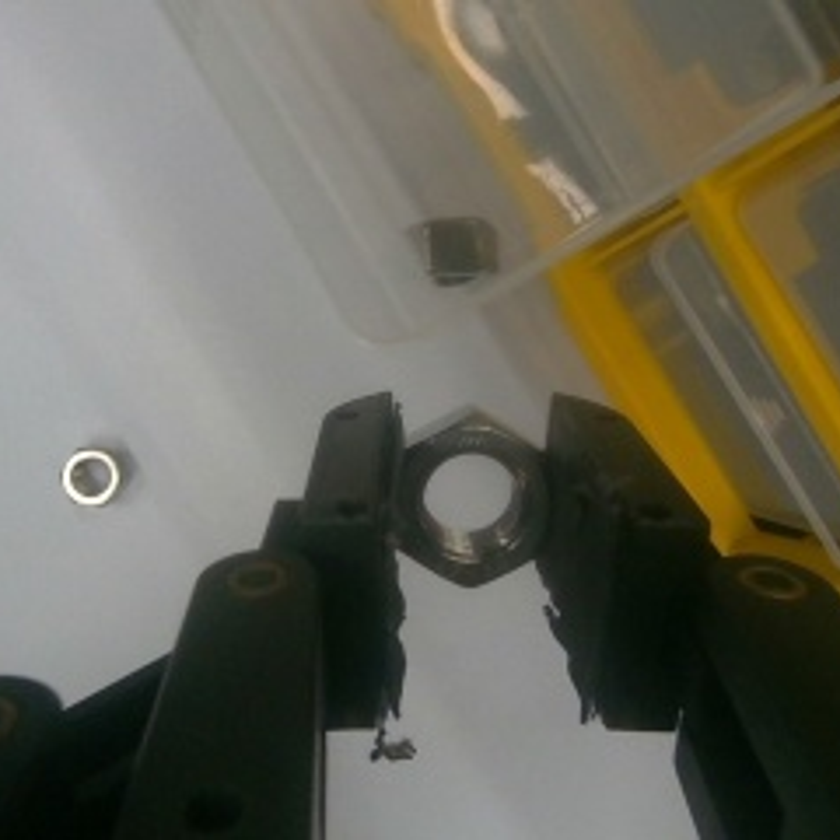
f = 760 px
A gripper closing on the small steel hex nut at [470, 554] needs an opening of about 2.3 cm.
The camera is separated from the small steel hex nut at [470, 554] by 11.0 cm.
